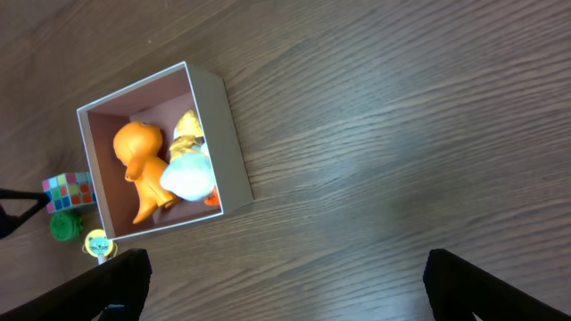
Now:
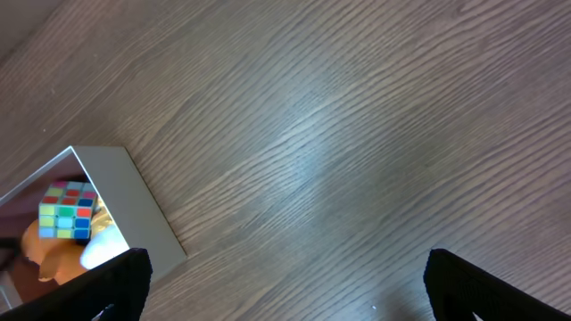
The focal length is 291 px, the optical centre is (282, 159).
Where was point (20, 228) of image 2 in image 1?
[113, 128]
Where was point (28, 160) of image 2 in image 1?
[129, 68]
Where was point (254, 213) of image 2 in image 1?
[334, 176]
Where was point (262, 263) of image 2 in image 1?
[328, 227]
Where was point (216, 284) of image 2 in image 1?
[275, 233]
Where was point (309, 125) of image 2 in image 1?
[421, 101]
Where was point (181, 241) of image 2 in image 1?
[252, 182]
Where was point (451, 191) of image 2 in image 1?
[567, 214]
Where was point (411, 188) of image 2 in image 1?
[517, 198]
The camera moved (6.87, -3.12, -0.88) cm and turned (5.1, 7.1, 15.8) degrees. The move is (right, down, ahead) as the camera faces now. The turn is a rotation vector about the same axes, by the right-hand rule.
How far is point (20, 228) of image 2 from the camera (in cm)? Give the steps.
In image 1: (113, 128)
Lens distortion: small
Without the rotation = (113, 128) rotated by (-5.1, -7.1, -15.8) degrees = (62, 209)
Disparity in x = 62 − 20 = 42 px
Pixels from centre = 62 − 282 = -220 px
Depth = (focal length × move right − pixels from centre × move ahead) / disparity = (291 × 6.87 − (-220) × (-0.88)) / 42 = (1999.17 − 193.6) / 42 = 1805.57 / 42 = 43.0 cm
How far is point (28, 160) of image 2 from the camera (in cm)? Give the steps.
In image 1: (129, 68)
Lens distortion: small
Without the rotation = (129, 68) rotated by (-5.1, -7.1, -15.8) degrees = (66, 142)
Disparity in x = 66 − 28 = 38 px
Pixels from centre = 66 − 282 = -216 px
Depth = (focal length × move right − pixels from centre × move ahead) / disparity = (291 × 6.87 − (-216) × (-0.88)) / 38 = (1999.17 − 190.08) / 38 = 1809.09 / 38 = 47.6 cm
